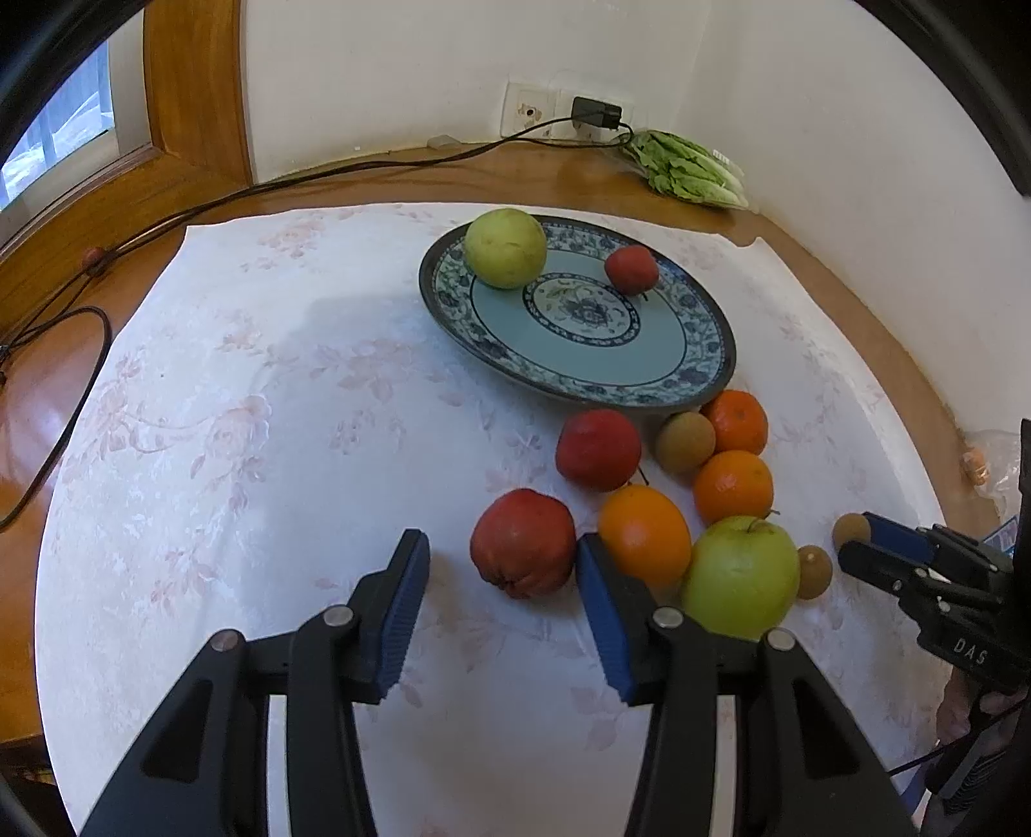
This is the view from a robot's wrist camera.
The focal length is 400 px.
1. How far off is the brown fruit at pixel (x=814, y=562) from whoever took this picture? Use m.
0.126 m
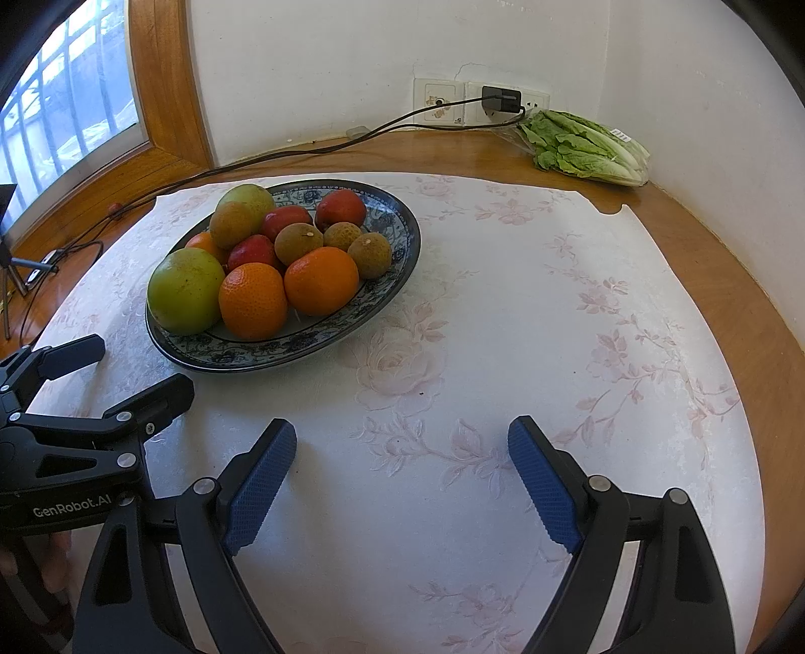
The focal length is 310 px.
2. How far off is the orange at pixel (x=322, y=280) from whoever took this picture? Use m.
0.131 m
